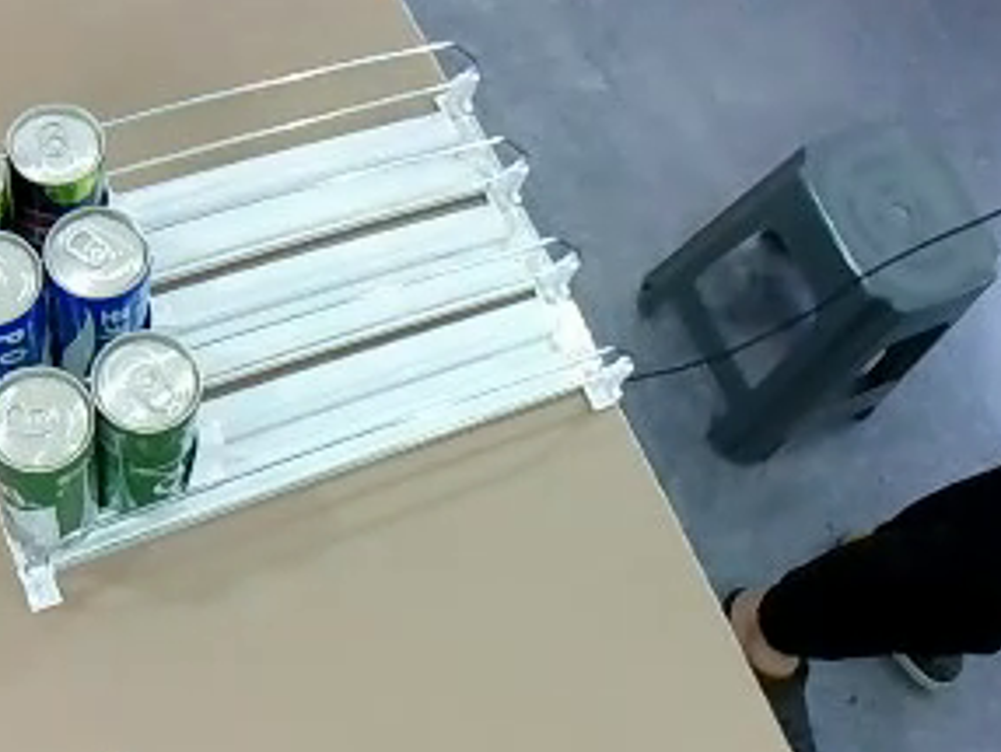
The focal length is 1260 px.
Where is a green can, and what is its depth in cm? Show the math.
Pixel: (145, 372)
Edges: (99, 419), (197, 419)
Apparent span = 197 - 99 = 98 px
Real span ≈ 4.5 cm
Distance from the camera = focal length × real span / apparent span = 1260 × 4.5 / 98 = 57.9 cm
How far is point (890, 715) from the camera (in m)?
1.771
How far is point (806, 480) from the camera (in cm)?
185.8
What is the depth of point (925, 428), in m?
1.951
